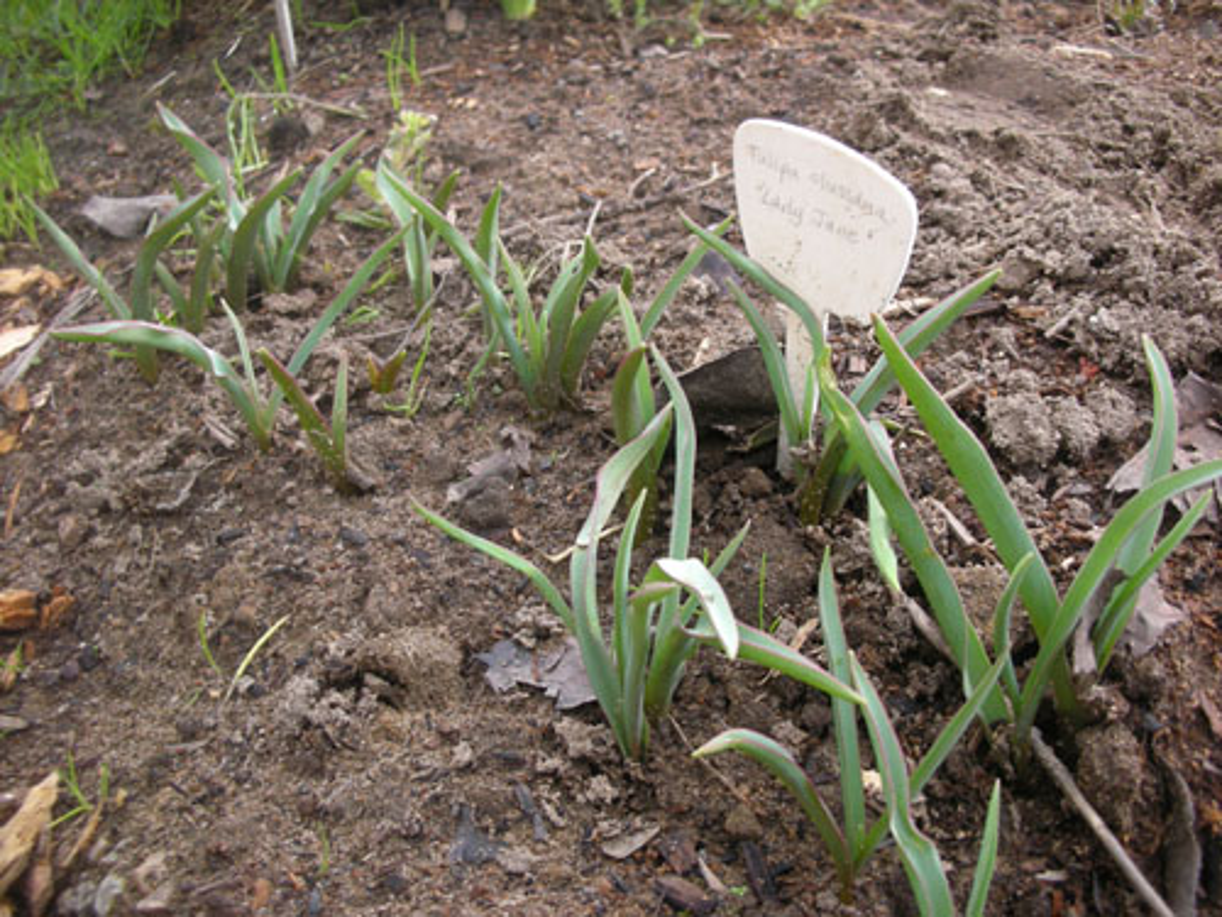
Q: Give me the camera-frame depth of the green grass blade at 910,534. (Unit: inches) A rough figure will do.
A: 19 in.
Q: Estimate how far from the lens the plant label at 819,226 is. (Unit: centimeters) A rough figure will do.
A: 53 cm.
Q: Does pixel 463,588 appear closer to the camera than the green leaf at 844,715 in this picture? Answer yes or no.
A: No.
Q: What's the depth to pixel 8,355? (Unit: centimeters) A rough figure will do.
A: 72 cm.
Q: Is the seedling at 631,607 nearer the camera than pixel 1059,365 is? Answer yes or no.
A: Yes.
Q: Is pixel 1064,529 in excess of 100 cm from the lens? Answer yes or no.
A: No.
